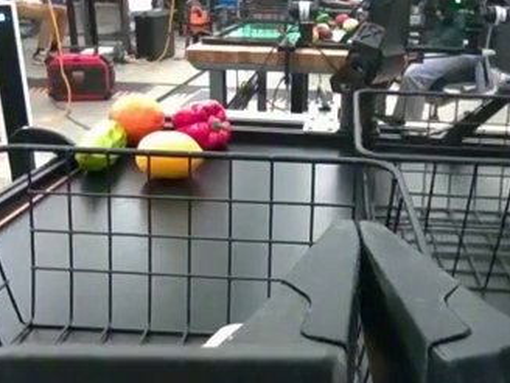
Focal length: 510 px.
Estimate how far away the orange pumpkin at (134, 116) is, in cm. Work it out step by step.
True span ≈ 6.1 cm
Edge pixels: (119, 125), (157, 103)
Span in pixels = √((157 − 119)² + (125 − 103)²) = 44 px
Distance from the camera = focal length × true span ÷ span in pixels = 510 × 6.1 ÷ 44 = 70.7 cm
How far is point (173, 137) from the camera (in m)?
0.679
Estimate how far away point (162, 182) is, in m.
0.613
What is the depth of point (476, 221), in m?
0.537
